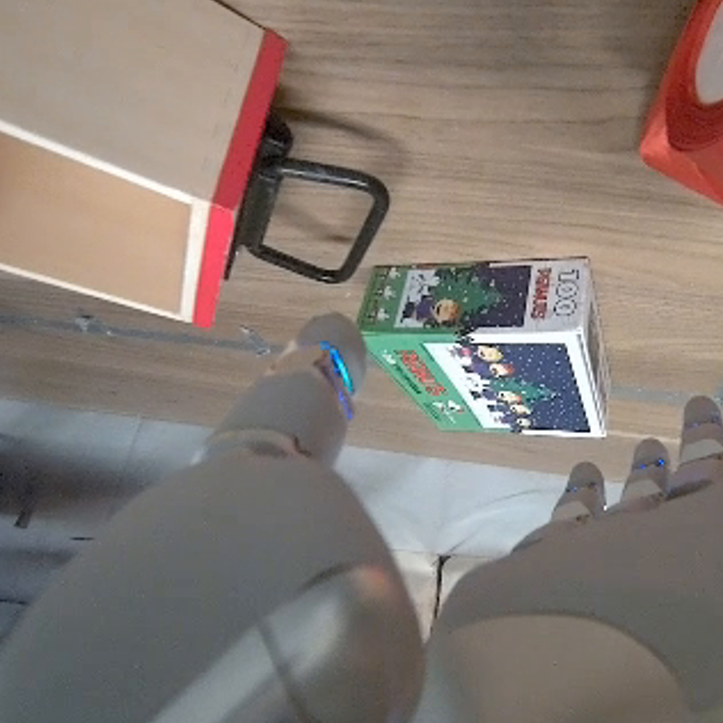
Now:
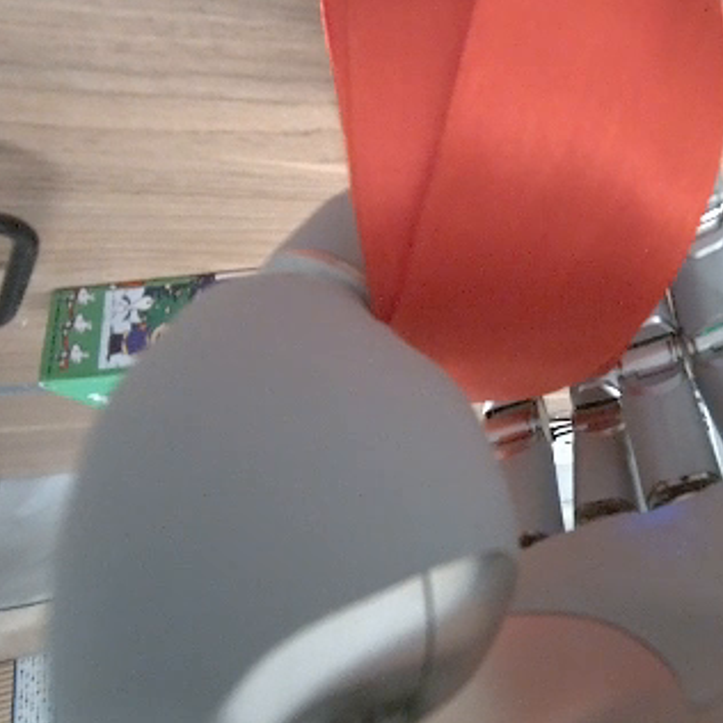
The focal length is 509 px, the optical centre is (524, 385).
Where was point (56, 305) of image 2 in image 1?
[374, 277]
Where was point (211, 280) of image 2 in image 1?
[486, 267]
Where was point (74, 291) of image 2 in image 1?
[387, 268]
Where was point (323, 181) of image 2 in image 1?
[600, 172]
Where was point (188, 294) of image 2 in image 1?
[467, 276]
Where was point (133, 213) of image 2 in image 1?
[447, 198]
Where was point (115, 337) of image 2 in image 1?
[409, 305]
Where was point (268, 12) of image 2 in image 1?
[603, 0]
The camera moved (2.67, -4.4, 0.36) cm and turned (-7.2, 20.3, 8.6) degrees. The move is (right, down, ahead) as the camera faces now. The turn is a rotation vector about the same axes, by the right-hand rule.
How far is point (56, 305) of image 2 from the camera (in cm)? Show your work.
Match in image 1: (374, 277)
Lens distortion: small, but non-square pixels can throw off triangulation
Estimated depth ≈ 28.2 cm
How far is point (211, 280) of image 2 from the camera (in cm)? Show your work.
Match in image 1: (486, 267)
Lens distortion: small, but non-square pixels can throw off triangulation
Estimated depth ≈ 29.1 cm
